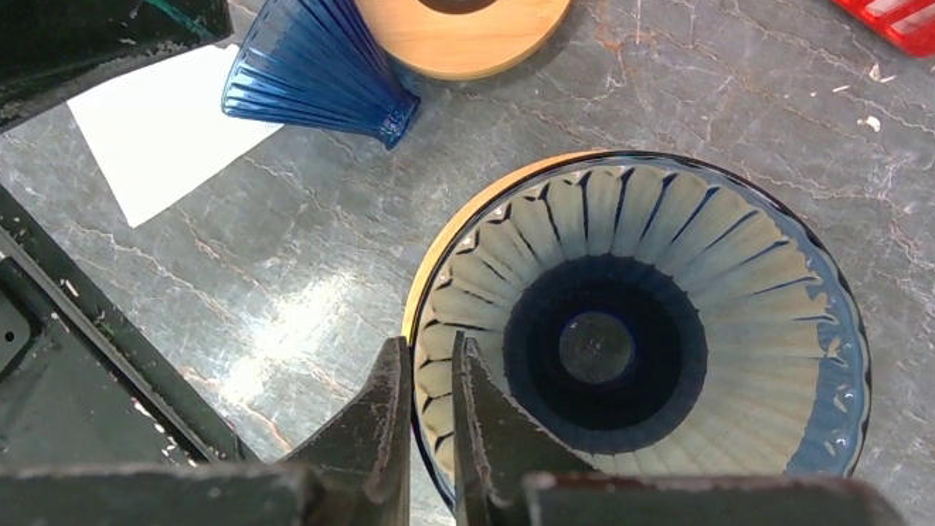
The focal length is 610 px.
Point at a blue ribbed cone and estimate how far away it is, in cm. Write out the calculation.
Location: (313, 77)
Opposite edges: (253, 21), (397, 78)
Size in the image = sqrt((397 - 253)^2 + (78 - 21)^2) = 155 px
True size: about 7.1 cm
Distance = focal length * true size / size in the image = 610 * 7.1 / 155 = 27.9 cm
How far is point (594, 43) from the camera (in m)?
0.321
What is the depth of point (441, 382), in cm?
14.6
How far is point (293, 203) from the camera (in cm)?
34.4
